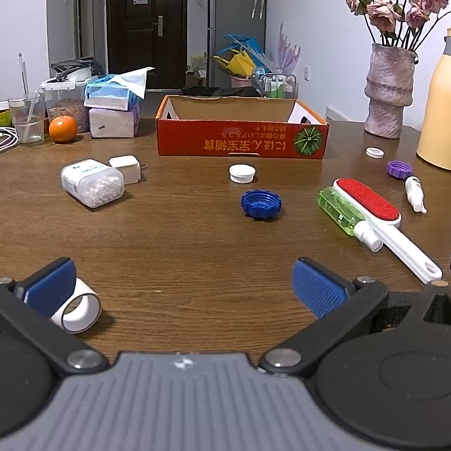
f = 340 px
The real width of the blue cap at 261,204 is roughly 5.4 centimeters.
Ranking the red cardboard box and the white tape roll by depth, the farther comes out as the red cardboard box.
The blue cap at 261,204 is at a depth of 44.6 centimeters.
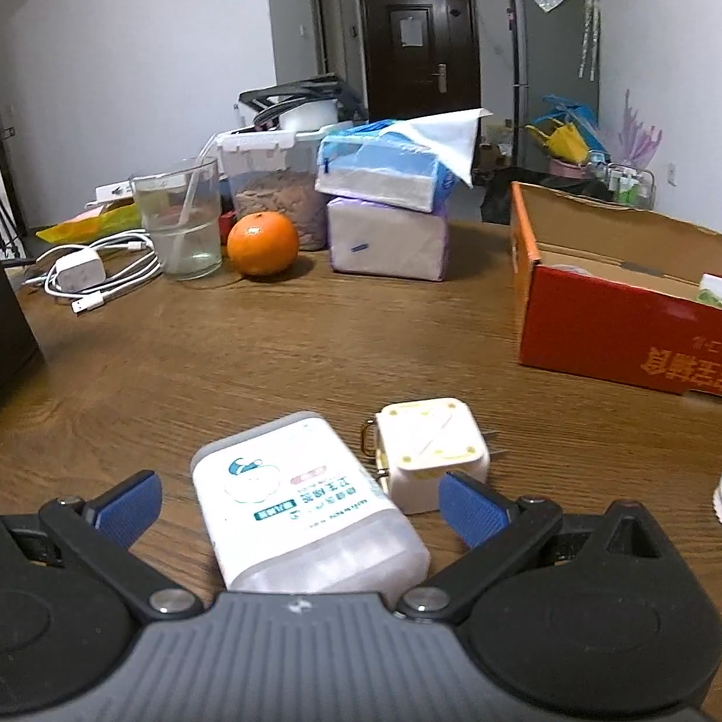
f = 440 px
The real width of the orange is roughly 6.3 centimeters.
Ranking the cardboard box at 629,323 and the orange by depth, the farther comes out as the orange.
The food container at 269,168 is at a depth of 38.7 centimeters.
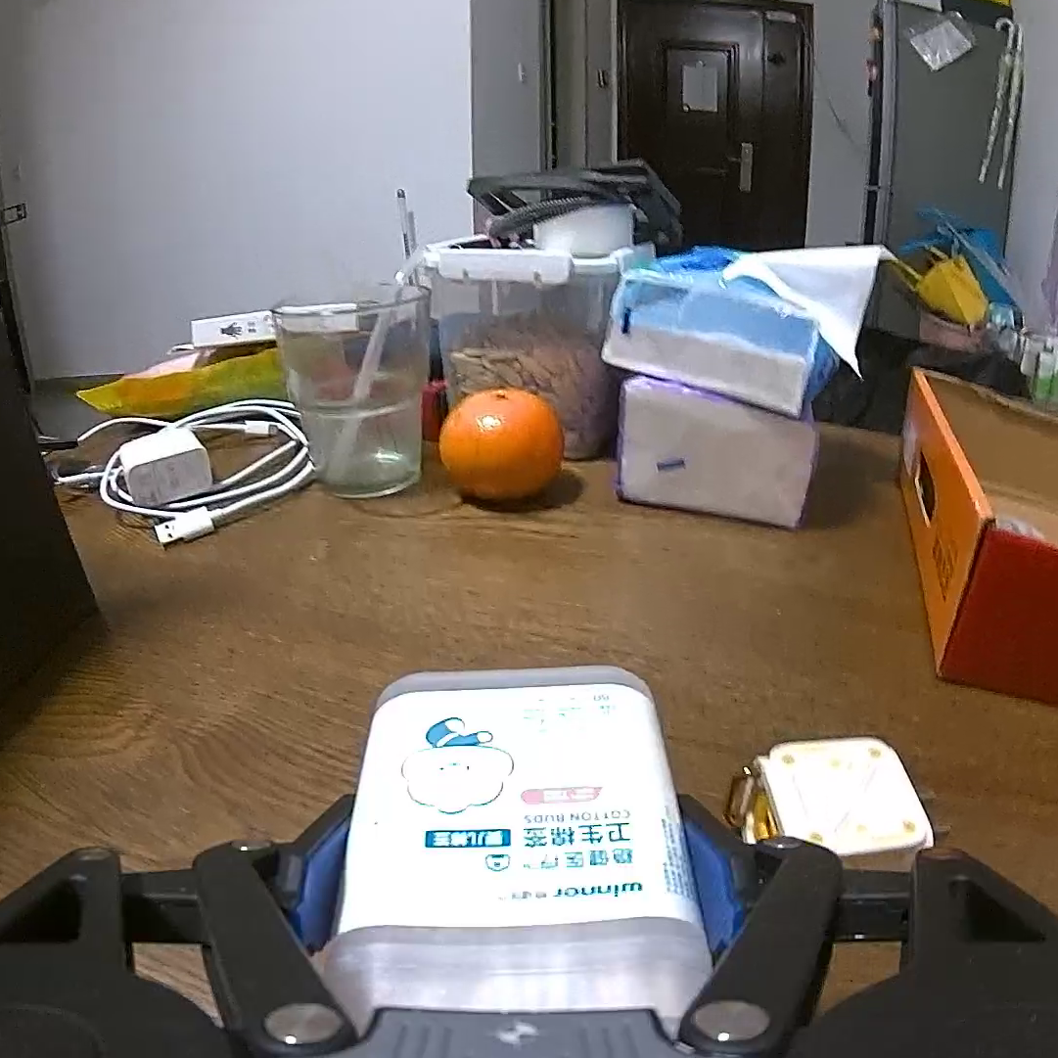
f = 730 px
Ranking the food container at 521,315 and the cardboard box by depth, the farther comes out as the food container.
The orange is at a depth of 35.3 centimeters.
